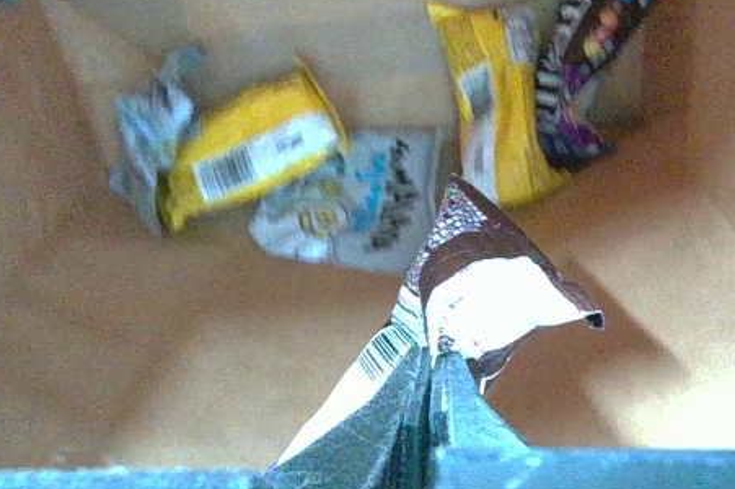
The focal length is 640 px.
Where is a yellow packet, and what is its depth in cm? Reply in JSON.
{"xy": [253, 152], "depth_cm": 33.9}
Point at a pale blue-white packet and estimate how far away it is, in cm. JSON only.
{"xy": [351, 209], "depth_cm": 34.8}
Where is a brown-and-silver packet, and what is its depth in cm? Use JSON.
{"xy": [489, 290], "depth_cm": 14.4}
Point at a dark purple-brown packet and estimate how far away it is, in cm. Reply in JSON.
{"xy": [589, 54], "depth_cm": 31.4}
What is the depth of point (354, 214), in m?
0.346
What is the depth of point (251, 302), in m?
0.323
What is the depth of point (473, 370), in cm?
14.3
